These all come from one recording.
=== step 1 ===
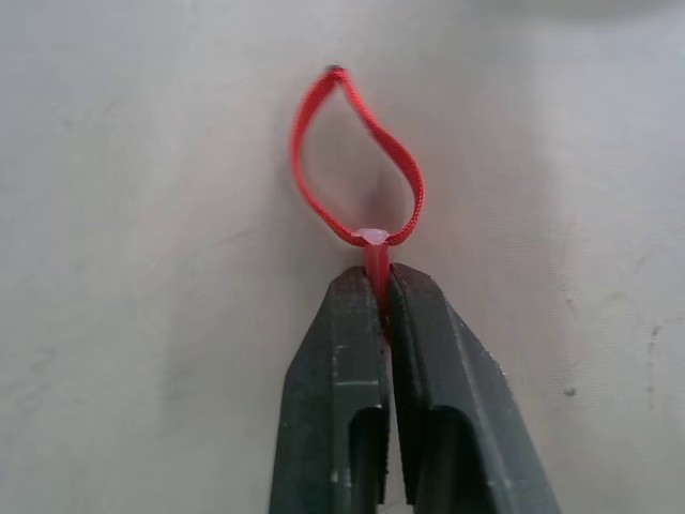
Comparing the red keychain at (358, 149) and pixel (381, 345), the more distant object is the red keychain at (358, 149).
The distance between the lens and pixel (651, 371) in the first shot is 10.1 centimetres.
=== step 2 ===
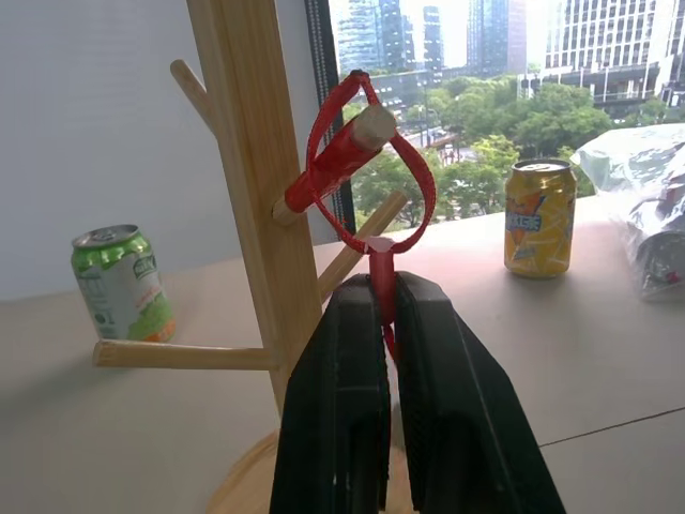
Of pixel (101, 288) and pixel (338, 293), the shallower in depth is pixel (338, 293).
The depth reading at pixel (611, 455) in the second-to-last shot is 9.5 centimetres.
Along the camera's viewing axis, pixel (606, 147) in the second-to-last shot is 11.8 centimetres out.
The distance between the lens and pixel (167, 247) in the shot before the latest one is 10.6 centimetres.
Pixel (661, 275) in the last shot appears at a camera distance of 39.5 centimetres.
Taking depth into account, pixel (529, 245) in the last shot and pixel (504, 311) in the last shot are 7.6 centimetres apart.
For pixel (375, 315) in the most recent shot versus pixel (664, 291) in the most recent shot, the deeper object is pixel (664, 291) in the most recent shot.
